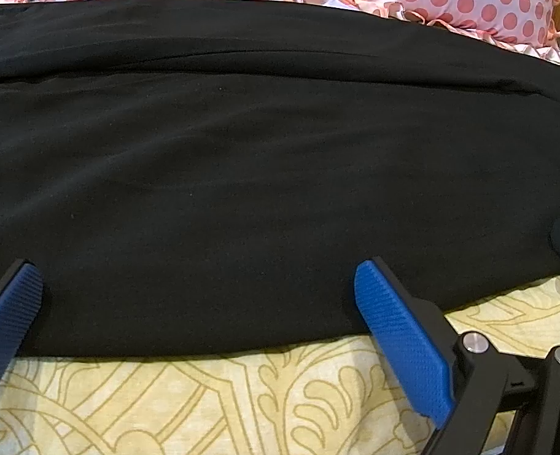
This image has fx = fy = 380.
**Please identify which of the spot at (61, 30) and the spot at (490, 39) is nearest the camera.**
the spot at (61, 30)

**Is the spot at (91, 398) more in the foreground than the spot at (35, 134)?**
yes

**Identify whichever of the spot at (67, 139) and the spot at (196, 412) lies farther from the camera.**
the spot at (67, 139)

**Is the camera more than 270 mm away from the spot at (510, 32)?**
yes

**Say how far the spot at (67, 139) is from the spot at (61, 30).**
170 mm

